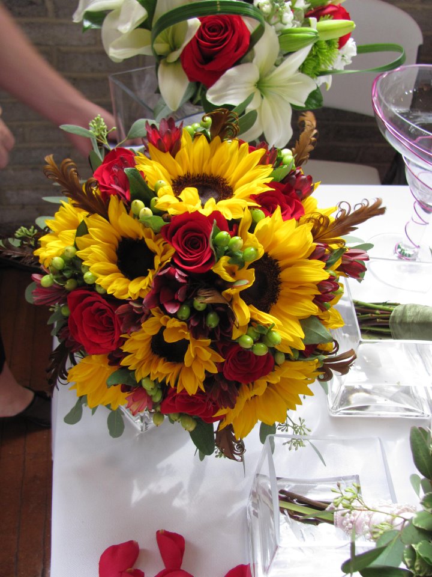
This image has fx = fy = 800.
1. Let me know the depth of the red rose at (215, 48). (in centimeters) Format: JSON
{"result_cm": 86.9}
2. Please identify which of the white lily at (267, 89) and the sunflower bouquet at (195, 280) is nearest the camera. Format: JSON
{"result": "sunflower bouquet"}
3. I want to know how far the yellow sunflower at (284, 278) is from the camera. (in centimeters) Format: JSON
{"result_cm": 70.7}
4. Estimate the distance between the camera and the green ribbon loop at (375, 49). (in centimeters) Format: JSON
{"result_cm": 99.1}
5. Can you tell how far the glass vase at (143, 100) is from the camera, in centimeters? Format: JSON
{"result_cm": 103.0}
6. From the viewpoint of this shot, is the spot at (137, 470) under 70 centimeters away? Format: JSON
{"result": false}
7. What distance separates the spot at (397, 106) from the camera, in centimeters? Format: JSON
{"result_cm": 107.5}
